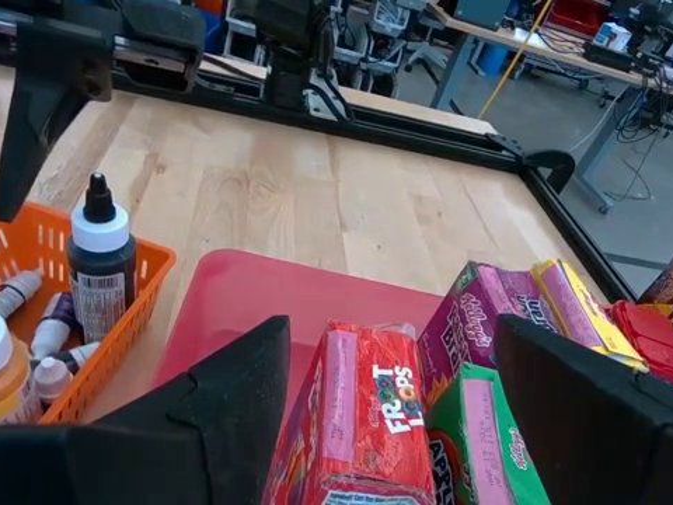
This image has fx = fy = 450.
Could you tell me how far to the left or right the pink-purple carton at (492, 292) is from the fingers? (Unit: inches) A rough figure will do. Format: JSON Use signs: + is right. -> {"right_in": 3}
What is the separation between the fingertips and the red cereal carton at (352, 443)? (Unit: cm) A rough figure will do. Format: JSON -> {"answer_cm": 7}
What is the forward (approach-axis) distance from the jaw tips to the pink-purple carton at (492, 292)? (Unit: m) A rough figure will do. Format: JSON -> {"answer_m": 0.12}
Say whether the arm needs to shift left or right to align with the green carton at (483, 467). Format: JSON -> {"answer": "right"}
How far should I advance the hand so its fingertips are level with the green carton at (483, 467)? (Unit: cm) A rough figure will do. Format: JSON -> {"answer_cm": 3}
